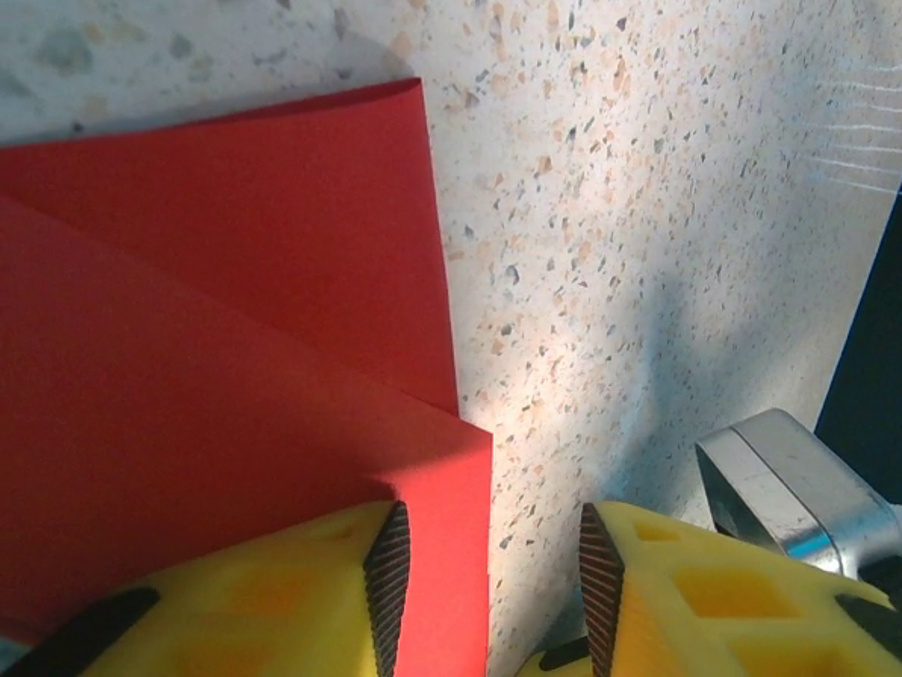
Lining up with the paper at (229, 376) — what's the left/right and up/down move for the gripper? Answer: left by 3.0 cm, then up by 3.7 cm
